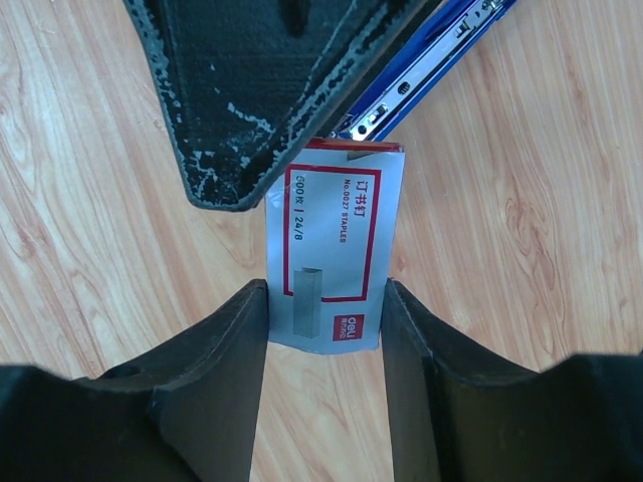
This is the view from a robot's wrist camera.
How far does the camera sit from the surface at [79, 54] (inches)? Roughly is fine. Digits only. 9
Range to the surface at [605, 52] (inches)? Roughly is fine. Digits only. 13
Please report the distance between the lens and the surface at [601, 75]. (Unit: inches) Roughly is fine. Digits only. 13
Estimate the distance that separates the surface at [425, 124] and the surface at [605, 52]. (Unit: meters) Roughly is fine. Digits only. 0.17
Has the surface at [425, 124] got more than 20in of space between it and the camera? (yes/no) No.
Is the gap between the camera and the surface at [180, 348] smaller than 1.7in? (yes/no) No.
